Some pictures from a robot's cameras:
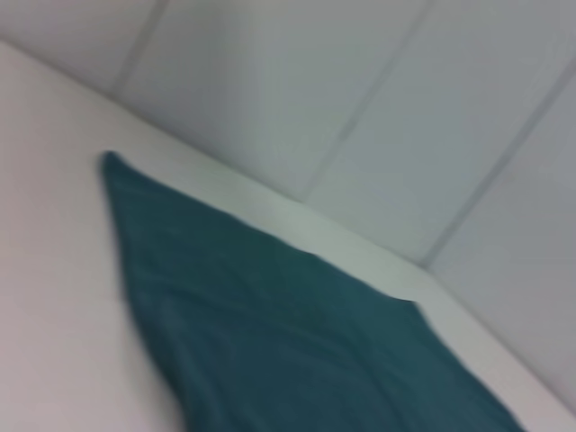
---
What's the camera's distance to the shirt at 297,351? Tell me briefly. Roughly 48.6 cm from the viewpoint.
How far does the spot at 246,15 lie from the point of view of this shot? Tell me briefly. Somewhere near 91.6 cm.
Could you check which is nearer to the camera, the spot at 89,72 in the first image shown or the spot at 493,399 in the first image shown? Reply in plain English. Looks like the spot at 493,399 in the first image shown.
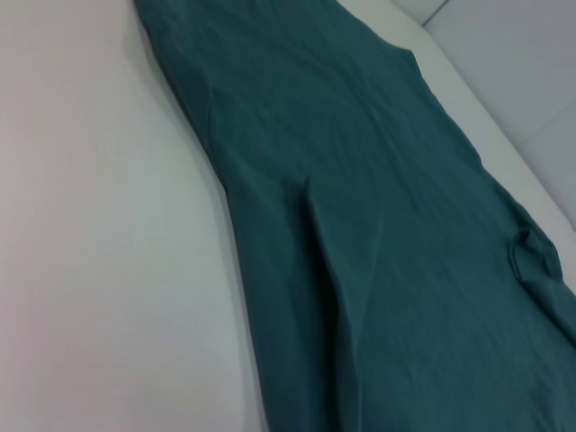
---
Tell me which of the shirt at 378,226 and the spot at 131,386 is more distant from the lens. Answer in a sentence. The shirt at 378,226 is further.
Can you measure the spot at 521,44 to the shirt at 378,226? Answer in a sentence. I'd say 88.6 cm.
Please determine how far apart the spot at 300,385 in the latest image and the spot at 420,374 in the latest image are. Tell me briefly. approx 9.6 cm
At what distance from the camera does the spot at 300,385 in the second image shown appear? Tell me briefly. About 23.4 cm from the camera.
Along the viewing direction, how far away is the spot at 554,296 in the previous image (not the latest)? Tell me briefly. 104.8 cm.
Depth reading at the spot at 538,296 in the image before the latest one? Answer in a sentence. Its depth is about 107.2 cm.
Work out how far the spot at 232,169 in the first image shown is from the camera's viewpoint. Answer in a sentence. Its depth is about 101.4 cm.
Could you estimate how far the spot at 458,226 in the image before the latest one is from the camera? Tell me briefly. Looks like 127.3 cm.
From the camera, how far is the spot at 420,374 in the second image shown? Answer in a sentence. Its depth is about 30.1 cm.
